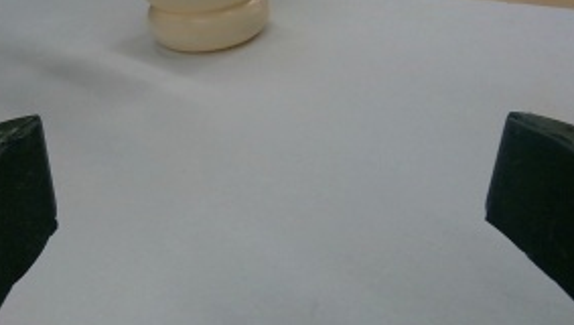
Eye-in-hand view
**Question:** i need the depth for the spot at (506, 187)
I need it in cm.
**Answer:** 9.3 cm

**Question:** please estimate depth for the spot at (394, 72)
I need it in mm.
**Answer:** 298 mm

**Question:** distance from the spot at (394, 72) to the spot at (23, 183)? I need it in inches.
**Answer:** 10.3 in

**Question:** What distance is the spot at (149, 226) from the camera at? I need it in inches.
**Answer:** 7.8 in

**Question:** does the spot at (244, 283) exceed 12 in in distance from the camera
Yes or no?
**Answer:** no

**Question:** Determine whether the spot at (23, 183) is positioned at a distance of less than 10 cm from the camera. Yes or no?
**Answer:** yes

